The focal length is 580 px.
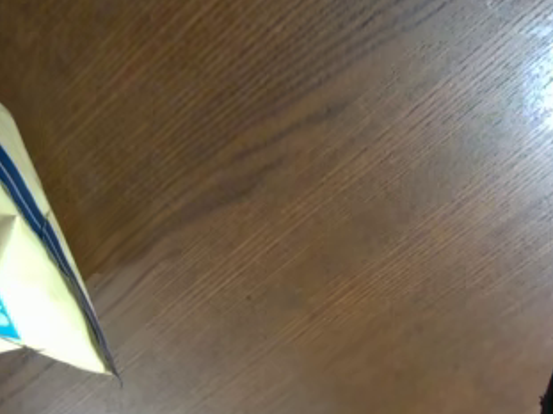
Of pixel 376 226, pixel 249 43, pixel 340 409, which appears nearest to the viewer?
pixel 249 43

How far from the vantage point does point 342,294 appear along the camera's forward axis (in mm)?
280

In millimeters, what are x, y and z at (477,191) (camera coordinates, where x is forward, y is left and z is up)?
(261, -90, 7)

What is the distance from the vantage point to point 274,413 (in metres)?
0.313

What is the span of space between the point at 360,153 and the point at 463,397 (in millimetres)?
165

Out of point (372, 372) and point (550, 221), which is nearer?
point (550, 221)

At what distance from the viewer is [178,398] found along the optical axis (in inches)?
11.82

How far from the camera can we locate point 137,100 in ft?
0.728

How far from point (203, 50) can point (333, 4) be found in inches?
2.04

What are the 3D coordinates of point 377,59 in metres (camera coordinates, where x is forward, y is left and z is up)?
(0.226, -0.040, 0.058)

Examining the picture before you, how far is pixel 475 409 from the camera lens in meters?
0.331

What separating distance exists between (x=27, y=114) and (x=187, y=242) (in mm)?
85

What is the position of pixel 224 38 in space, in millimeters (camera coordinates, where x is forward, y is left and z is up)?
(215, 20, 64)

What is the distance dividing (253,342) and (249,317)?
0.016 m

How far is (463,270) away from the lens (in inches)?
11.11

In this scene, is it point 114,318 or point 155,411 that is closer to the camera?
point 114,318

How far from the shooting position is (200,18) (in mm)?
210

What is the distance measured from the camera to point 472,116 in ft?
0.797

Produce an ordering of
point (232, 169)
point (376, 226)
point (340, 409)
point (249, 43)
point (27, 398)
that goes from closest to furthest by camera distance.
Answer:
point (249, 43), point (232, 169), point (376, 226), point (27, 398), point (340, 409)

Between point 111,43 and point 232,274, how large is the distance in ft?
0.379

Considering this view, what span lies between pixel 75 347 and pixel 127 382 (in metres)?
0.075

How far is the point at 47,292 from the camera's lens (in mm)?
208

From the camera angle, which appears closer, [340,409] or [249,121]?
[249,121]
